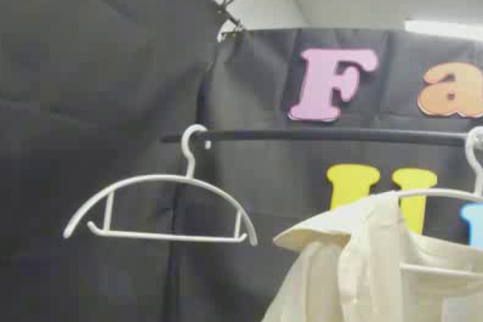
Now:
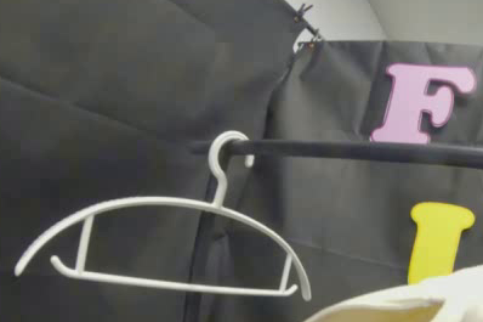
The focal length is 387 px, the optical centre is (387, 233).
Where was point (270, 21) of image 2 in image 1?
[197, 16]
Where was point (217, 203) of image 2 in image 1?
[189, 176]
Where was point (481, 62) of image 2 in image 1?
[383, 44]
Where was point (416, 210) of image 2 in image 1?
[332, 171]
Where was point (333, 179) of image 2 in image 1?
[260, 152]
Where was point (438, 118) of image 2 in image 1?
[346, 94]
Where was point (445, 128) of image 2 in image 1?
[353, 102]
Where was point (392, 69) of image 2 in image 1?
[306, 54]
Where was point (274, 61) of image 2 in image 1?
[203, 52]
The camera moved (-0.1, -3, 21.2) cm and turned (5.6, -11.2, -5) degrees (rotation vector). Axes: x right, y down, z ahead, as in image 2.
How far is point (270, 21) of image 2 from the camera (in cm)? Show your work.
In image 1: (197, 16)
Lens distortion: too large to triangulate
Depth ≈ 116.2 cm
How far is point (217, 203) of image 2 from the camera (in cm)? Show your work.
In image 1: (189, 176)
Lens distortion: too large to triangulate
Depth ≈ 42.1 cm
